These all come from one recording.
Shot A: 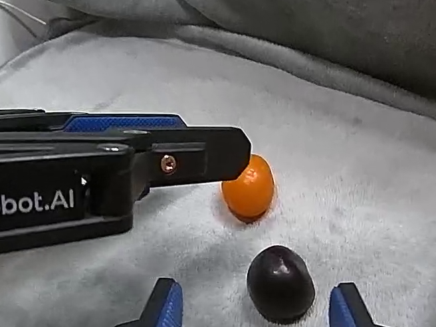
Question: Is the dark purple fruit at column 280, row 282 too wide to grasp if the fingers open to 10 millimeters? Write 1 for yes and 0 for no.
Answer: 1

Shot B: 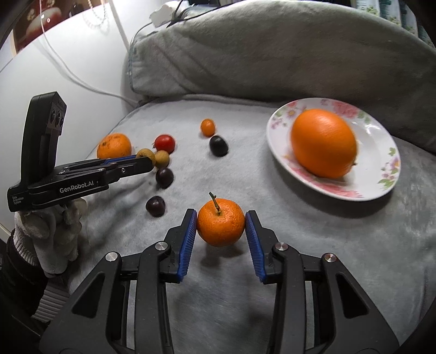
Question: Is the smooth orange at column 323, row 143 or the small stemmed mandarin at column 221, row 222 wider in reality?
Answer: The smooth orange.

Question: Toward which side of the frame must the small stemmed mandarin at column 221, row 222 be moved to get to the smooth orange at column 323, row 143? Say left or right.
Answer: Right.

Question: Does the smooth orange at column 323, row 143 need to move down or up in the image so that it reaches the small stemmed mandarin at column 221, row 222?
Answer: Down.

